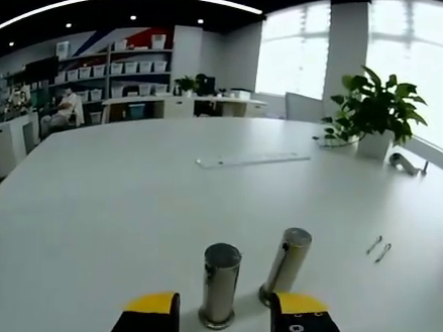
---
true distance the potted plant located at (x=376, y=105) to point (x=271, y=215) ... 0.71 meters.
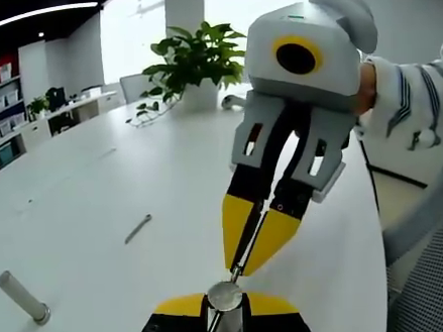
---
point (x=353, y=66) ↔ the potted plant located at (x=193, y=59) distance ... 0.72 meters.
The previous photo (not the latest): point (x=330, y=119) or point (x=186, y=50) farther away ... Point (x=186, y=50).
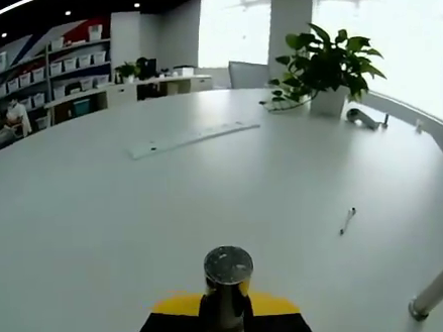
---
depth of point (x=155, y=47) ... 4.54 meters.
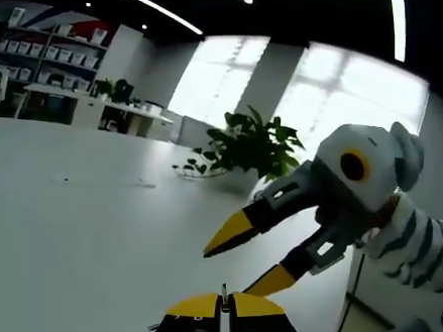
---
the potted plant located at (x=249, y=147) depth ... 0.86 meters.
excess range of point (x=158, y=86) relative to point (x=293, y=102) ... 1.94 meters.
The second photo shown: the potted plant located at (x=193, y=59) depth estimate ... 0.72 meters.
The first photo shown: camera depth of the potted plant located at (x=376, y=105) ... 0.63 meters.
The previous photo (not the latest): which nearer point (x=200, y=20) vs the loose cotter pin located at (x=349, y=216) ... The loose cotter pin located at (x=349, y=216).
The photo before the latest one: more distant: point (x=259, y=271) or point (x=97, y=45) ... Point (x=97, y=45).
